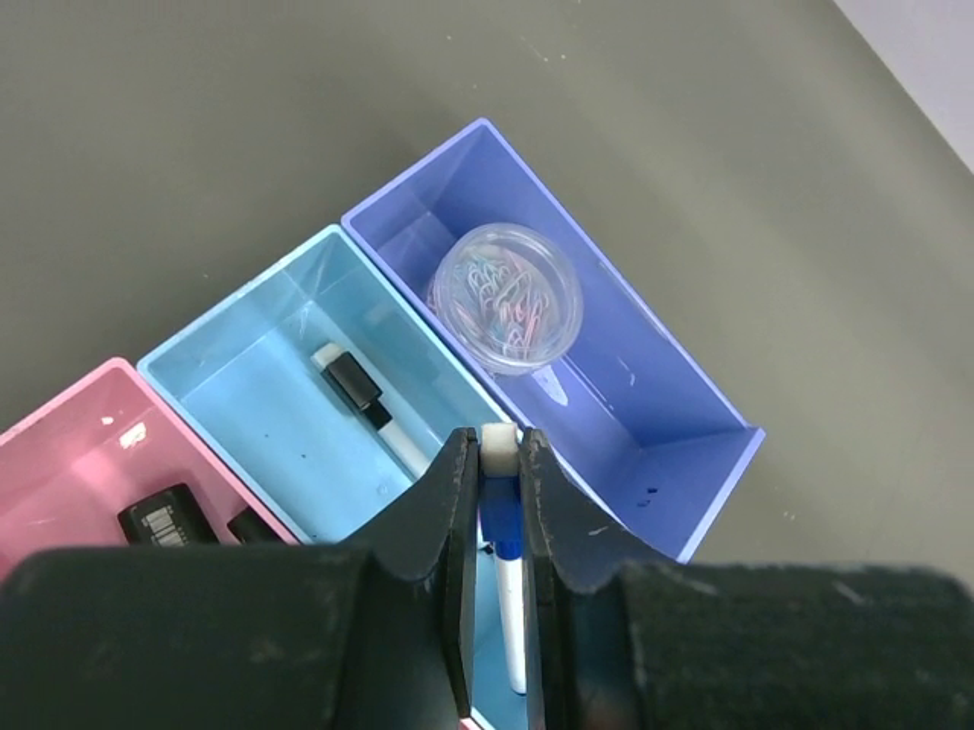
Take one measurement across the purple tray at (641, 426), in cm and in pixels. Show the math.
Physical size ≈ 16.8 cm
Opposite edges: (411, 169), (718, 513)
Size in pixels = √((718 - 411)² + (513 - 169)²) = 461 px
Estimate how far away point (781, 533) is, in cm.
32.6
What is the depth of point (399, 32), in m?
0.298
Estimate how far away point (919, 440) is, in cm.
38.2
